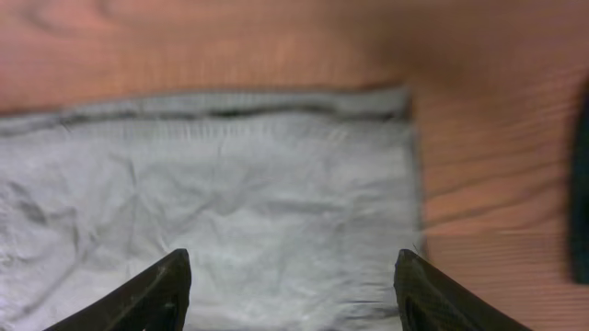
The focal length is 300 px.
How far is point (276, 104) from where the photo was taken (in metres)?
0.280

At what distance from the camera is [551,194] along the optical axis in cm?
24.1

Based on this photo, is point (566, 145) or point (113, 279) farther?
point (113, 279)

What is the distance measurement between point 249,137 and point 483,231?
0.720ft

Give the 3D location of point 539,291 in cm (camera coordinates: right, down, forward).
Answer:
(20.2, 10.4, 24.2)

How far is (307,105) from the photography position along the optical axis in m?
0.275

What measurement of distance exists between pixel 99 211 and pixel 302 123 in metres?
0.217

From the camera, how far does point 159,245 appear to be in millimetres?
283

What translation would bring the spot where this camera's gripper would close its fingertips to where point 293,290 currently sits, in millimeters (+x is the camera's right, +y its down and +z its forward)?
(1, 81, 180)

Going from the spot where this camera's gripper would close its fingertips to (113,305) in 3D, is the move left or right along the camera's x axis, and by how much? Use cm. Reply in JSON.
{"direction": "left", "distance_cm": 3.6}

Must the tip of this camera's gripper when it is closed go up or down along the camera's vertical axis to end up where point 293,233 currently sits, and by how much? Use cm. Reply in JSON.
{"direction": "down", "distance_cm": 2.9}

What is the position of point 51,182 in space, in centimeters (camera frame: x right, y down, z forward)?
(-24.1, 1.8, 29.7)

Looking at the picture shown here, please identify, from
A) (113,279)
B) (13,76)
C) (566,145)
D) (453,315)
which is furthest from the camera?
(13,76)

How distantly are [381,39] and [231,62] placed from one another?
141 mm

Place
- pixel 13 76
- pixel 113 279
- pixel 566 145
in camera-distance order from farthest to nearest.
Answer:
pixel 13 76 > pixel 113 279 > pixel 566 145

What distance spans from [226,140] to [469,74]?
0.731 feet

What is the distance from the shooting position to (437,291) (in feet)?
0.225

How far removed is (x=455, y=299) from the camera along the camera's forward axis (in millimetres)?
64

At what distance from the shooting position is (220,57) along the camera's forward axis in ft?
0.951

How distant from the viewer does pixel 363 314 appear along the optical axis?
0.868 ft

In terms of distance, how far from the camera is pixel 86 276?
291 mm

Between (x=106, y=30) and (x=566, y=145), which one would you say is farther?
(x=106, y=30)

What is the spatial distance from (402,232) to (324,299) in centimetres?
9.3

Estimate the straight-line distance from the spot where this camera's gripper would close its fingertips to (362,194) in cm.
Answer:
18.3

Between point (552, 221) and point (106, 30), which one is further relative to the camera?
point (106, 30)

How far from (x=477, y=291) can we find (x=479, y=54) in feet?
0.657

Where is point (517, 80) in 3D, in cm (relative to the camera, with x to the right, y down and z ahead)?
(18.8, -7.0, 24.6)
